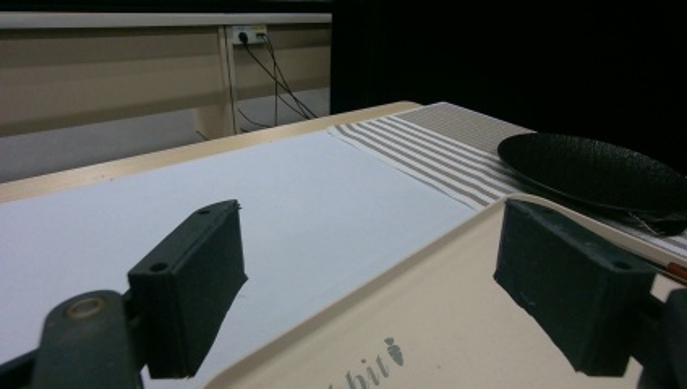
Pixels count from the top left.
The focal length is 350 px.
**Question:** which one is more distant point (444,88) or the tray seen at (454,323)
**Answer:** point (444,88)

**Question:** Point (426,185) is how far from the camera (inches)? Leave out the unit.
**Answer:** 16.4

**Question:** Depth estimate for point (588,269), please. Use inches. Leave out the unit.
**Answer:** 2.8

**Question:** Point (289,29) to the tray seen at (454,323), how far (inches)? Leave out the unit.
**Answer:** 67.9

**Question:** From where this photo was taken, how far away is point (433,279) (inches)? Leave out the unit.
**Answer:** 10.9

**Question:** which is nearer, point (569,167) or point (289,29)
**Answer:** point (569,167)

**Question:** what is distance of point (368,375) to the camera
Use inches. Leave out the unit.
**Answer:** 8.1

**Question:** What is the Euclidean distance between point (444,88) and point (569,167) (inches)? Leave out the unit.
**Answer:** 23.7

